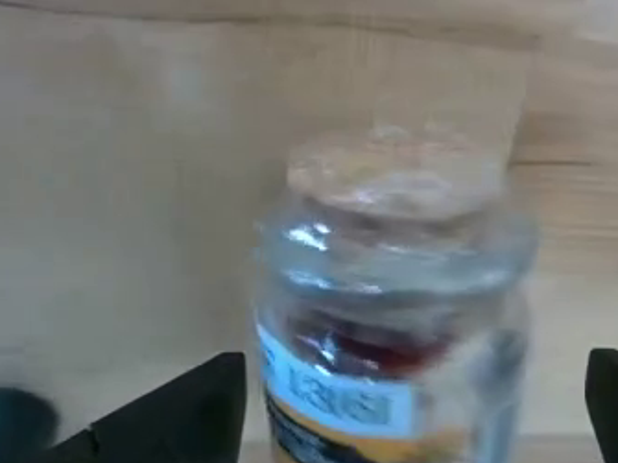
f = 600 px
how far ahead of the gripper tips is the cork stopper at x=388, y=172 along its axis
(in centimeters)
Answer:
0.5 centimeters
